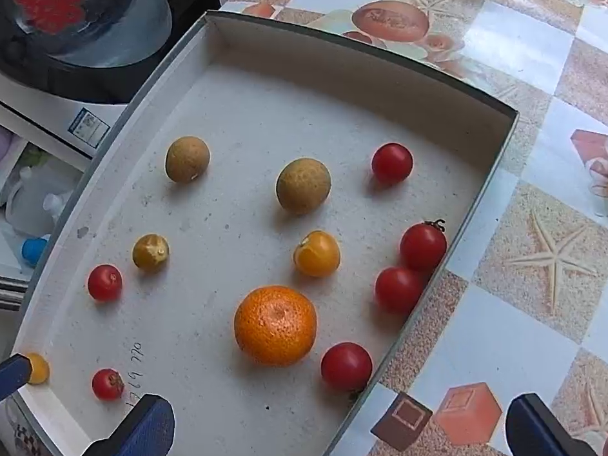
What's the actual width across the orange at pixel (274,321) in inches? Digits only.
1.5
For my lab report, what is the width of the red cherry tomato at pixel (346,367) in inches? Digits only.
0.9
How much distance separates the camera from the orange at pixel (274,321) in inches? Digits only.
6.6
